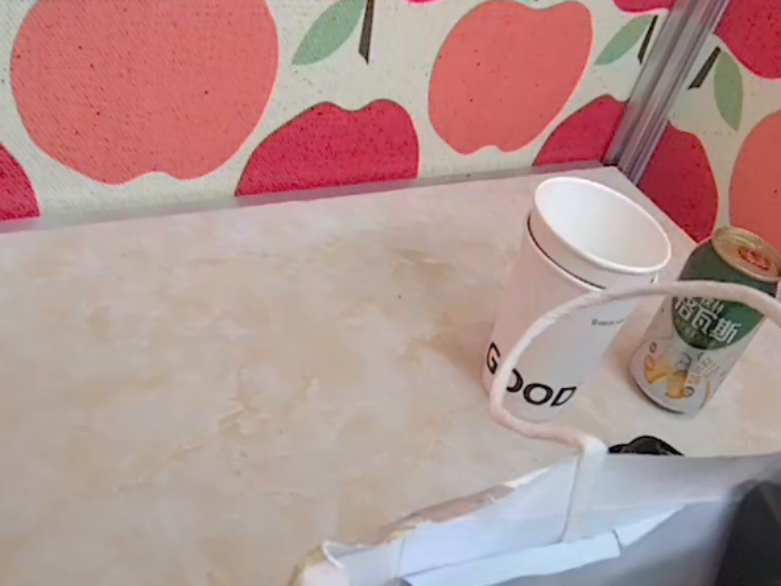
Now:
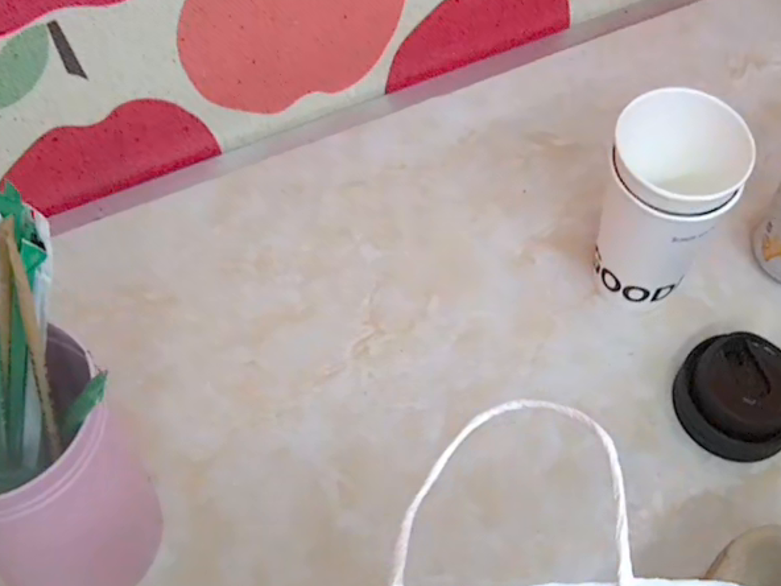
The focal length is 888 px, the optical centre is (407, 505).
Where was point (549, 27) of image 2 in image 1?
[398, 172]
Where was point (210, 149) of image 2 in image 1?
[26, 208]
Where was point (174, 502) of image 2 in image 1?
out of view
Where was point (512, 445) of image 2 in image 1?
hidden
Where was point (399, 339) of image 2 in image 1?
[275, 420]
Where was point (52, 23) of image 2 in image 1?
out of view
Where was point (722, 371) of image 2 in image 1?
hidden
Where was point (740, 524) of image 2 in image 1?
out of view
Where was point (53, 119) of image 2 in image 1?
out of view
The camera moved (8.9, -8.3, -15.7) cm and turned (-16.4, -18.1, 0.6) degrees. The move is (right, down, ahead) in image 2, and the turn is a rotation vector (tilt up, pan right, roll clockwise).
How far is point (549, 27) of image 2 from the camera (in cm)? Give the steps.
Match in image 1: (398, 172)
Lens distortion: small, but non-square pixels can throw off triangulation
Depth by eye ≈ 79.7 cm
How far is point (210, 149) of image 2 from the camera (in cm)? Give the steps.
Match in image 1: (26, 208)
Lens distortion: small, but non-square pixels can throw off triangulation
Depth by eye ≈ 73.1 cm
